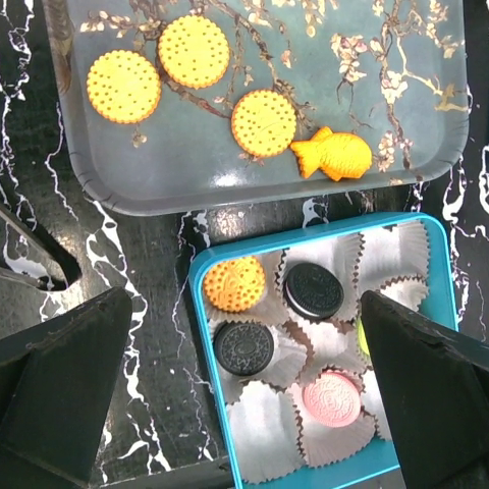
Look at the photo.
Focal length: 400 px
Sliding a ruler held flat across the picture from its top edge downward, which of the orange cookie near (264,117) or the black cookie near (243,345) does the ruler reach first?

the orange cookie

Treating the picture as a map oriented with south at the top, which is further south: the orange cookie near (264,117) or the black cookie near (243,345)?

the orange cookie

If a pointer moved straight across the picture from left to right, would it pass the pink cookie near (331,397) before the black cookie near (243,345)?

no

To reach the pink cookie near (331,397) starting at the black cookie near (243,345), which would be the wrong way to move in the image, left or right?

left

